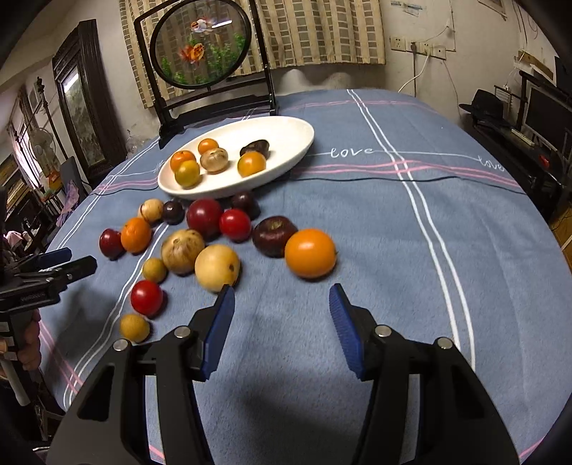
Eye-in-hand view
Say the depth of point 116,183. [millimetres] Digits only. 406
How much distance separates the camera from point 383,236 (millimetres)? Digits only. 184
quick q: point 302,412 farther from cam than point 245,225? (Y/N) N
